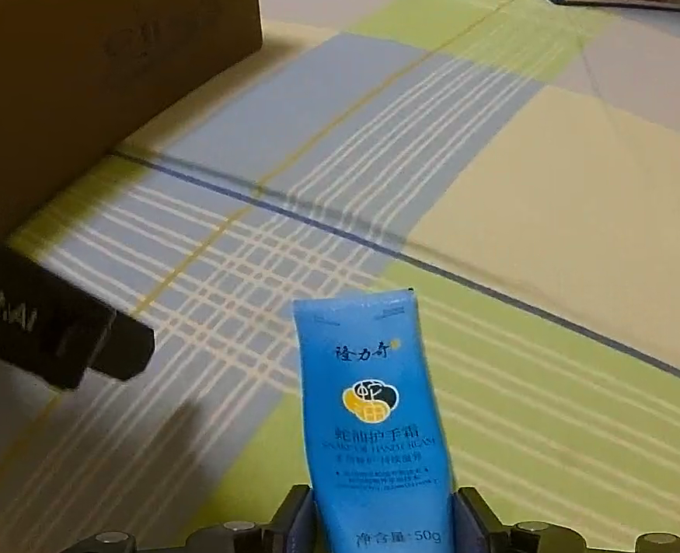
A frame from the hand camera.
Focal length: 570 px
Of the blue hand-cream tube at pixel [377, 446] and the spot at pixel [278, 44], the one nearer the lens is the blue hand-cream tube at pixel [377, 446].
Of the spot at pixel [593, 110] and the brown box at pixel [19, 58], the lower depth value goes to the brown box at pixel [19, 58].
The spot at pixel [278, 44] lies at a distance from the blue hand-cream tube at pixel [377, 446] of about 30.9 cm.
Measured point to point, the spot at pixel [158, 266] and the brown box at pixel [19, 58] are 12.4 cm apart.
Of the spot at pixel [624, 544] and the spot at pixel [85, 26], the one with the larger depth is the spot at pixel [85, 26].
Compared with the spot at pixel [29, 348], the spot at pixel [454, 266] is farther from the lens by 13.0 cm.
